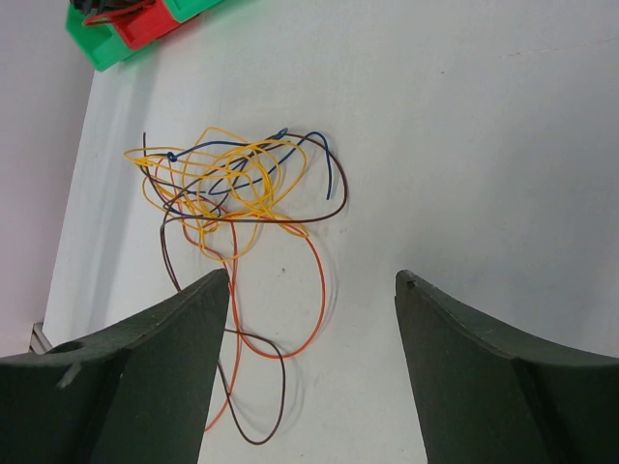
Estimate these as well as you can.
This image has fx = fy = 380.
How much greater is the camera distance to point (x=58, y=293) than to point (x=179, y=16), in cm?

about 24.5 centimeters

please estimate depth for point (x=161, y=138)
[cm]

about 45.1 centimeters

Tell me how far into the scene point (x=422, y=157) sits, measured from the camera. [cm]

about 22.0 centimeters

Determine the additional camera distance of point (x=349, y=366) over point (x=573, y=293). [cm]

about 7.1 centimeters

